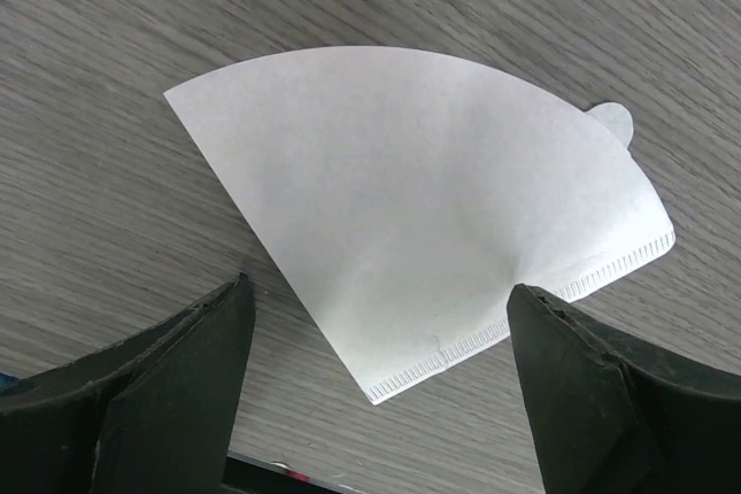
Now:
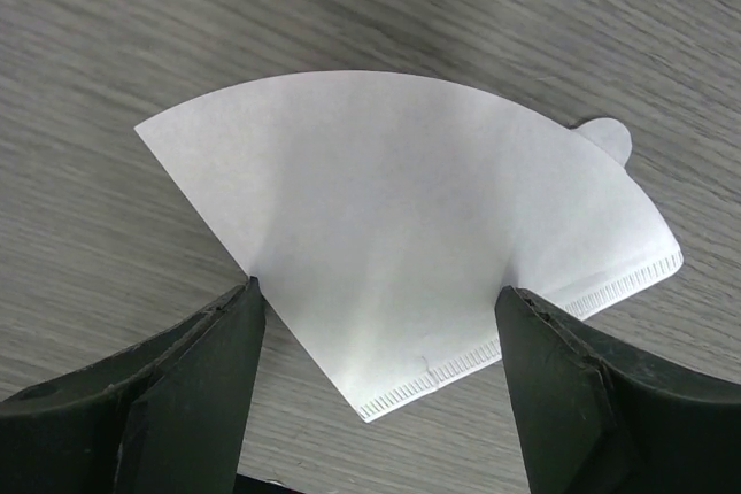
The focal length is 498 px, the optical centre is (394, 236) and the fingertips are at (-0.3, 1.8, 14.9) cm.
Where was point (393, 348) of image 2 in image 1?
[405, 328]
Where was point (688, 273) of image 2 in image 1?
[692, 262]
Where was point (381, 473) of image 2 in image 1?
[390, 455]
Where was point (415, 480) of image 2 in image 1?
[422, 463]
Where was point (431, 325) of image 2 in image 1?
[443, 306]
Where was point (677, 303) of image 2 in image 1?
[681, 291]
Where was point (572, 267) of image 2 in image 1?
[577, 247]
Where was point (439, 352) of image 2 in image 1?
[450, 332]
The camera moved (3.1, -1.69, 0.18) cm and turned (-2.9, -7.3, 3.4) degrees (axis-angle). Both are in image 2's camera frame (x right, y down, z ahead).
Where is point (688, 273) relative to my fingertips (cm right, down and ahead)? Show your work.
In image 1: (692, 262)
Lens distortion: small
Without the rotation = (692, 262) rotated by (2.9, 7.3, -3.4) degrees = (786, 217)
Shift in x = 786 − 688 = 98 px
Pixels from centre = 786 − 394 = 392 px
Depth = (focal length × move right − pixels from centre × move ahead) / shift = (498 × 3.1 − 392 × 0.18) / 98 = (1543.8 − 70.56) / 98 = 1473.24 / 98 = 15.0 cm
Right of the camera = (x − centre x) × depth / focal length = (688 − 394) × 15.0 / 498 = 8.9 cm
Down from the camera = (y − centre y) × depth / focal length = (273 − 236) × 15.0 / 498 = 1.1 cm
Offset = (right, down, depth) − fingertips = (8.9, 1.1, 15.0) − (-0.3, 1.8, 14.9) = (9.2, -0.7, 0.1) cm
Between the fingers? no
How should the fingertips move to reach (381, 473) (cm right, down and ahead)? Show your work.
In image 1: (390, 455)
Lens distortion: small
Without the rotation = (390, 455) rotated by (2.9, 7.3, -3.4) degrees = (465, 425)
Shift in x = 465 − 381 = 84 px
Pixels from centre = 465 − 394 = 71 px
Depth = (focal length × move right − pixels from centre × move ahead) / shift = (498 × 3.1 − 71 × 0.18) / 84 = (1543.8 − 12.78) / 84 = 1531.02 / 84 = 18.2 cm
Right of the camera = (x − centre x) × depth / focal length = (381 − 394) × 18.2 / 498 = -0.5 cm
Down from the camera = (y − centre y) × depth / focal length = (473 − 236) × 18.2 / 498 = 8.7 cm
Offset = (right, down, depth) − fingertips = (-0.5, 8.7, 18.2) − (-0.3, 1.8, 14.9) = (-0.2, 6.9, 3.3) cm
Between the fingers? no
